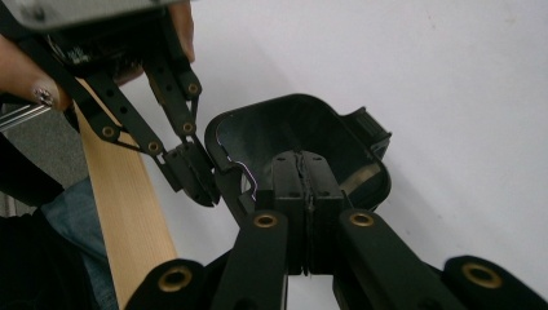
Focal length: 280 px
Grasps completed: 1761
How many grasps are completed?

1761 grasps

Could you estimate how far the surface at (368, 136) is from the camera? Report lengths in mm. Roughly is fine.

153

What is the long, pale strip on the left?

It is a light wooden edge, seemingly of the table.

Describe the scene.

Two black grippers with brass-coloured pivots are at a dark, hollow object with rounded corners on a white surface. A hand is holding the gripper at the upper left. A light wooden edge runs down the left side, with part of a person in blue denim beyond it.

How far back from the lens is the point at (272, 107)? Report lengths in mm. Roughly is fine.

158

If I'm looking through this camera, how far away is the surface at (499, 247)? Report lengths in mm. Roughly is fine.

194

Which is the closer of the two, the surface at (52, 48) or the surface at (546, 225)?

surface at (52, 48)

